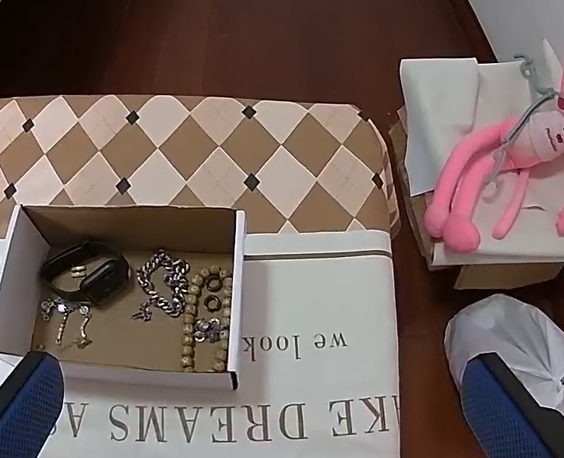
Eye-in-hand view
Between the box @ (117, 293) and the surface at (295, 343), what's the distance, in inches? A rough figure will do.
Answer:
6 inches.
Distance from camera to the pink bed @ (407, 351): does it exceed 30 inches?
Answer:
The camera can't see the pink bed from here.
